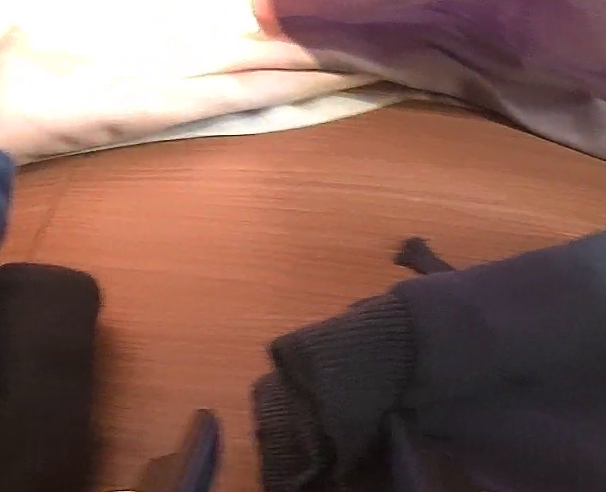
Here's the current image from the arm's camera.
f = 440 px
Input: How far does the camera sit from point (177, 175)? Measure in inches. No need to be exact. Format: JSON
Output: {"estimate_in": 10}
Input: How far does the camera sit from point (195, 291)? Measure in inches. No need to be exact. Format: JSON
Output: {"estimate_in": 8}
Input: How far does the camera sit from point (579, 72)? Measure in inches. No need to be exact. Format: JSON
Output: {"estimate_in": 11}
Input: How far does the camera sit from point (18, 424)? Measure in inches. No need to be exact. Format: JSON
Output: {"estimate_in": 4}
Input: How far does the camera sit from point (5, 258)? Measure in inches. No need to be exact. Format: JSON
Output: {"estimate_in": 9}
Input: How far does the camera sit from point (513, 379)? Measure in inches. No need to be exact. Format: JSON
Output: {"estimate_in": 5}
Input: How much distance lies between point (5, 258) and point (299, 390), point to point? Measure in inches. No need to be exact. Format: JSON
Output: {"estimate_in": 8}
